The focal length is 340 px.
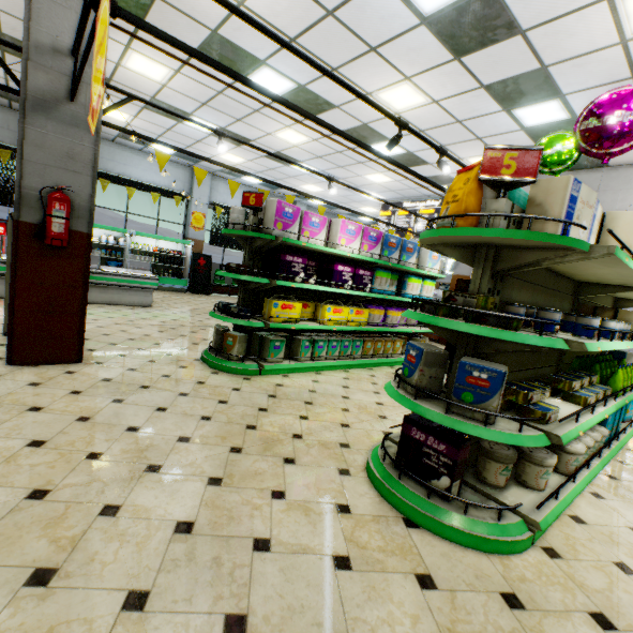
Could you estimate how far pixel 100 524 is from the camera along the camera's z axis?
1821mm

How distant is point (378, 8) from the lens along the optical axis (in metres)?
4.45

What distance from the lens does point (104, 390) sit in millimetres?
3488

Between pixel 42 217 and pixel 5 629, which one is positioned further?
pixel 42 217

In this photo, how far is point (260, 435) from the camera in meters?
3.08

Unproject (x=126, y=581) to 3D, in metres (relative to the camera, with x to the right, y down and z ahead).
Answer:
(-0.86, 1.19, 1.53)

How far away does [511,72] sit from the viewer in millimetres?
5267

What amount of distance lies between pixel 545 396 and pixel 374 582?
6.48ft

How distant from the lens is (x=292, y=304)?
499cm

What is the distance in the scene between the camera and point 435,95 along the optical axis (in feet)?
20.3

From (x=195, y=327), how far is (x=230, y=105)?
16.8ft

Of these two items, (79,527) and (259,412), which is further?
(259,412)

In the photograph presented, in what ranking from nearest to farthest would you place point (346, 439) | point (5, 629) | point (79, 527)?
1. point (5, 629)
2. point (79, 527)
3. point (346, 439)

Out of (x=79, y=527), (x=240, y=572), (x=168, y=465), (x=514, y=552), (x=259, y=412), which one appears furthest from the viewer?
(x=259, y=412)

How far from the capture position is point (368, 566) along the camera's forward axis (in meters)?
1.84

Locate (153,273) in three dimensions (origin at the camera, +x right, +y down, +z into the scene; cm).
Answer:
(-627, -164, 1316)

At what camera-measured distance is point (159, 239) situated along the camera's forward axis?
12726mm

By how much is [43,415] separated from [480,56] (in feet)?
22.7

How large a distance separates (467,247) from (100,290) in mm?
8526

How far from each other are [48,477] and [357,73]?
22.4 feet

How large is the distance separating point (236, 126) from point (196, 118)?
1.01 m

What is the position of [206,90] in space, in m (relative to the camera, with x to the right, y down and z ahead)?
(-2.36, -4.82, 7.33)

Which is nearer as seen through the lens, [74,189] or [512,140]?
[74,189]
